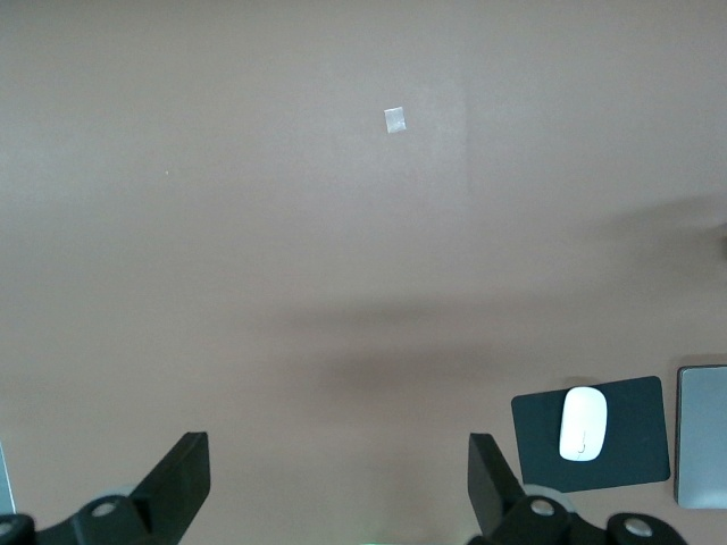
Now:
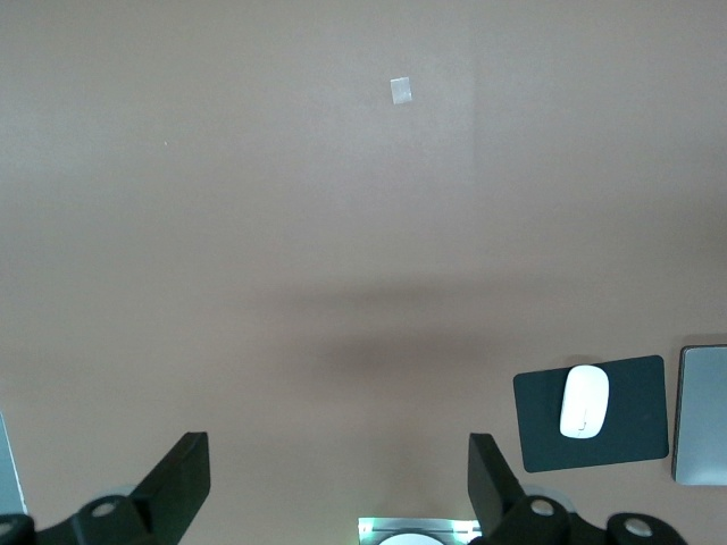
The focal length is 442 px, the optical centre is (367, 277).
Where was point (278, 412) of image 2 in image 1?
[277, 437]
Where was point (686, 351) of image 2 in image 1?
[683, 371]
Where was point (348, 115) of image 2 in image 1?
[344, 143]
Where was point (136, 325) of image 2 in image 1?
[137, 350]
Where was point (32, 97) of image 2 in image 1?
[39, 129]
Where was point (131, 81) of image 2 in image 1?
[134, 113]
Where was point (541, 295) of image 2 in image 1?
[536, 317]
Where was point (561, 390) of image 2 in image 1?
[560, 411]
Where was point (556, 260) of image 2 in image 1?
[550, 283]
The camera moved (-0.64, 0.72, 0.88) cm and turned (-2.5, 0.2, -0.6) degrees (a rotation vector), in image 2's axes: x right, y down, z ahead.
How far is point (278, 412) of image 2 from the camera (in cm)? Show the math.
Match in image 1: (277, 437)
Lens distortion: small
Corrected for the turn = (277, 437) rotated by (2.5, -0.2, 0.6) degrees = (275, 415)
Parallax in x = 275 − 278 = -3 px, too small to triangulate
Depth ≈ 67.6 cm
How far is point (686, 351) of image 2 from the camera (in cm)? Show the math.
Match in image 1: (683, 371)
Lens distortion: small
Corrected for the turn = (683, 371) rotated by (2.5, -0.2, 0.6) degrees = (677, 354)
Parallax in x = 677 − 686 = -9 px, too small to triangulate
Depth ≈ 59.7 cm
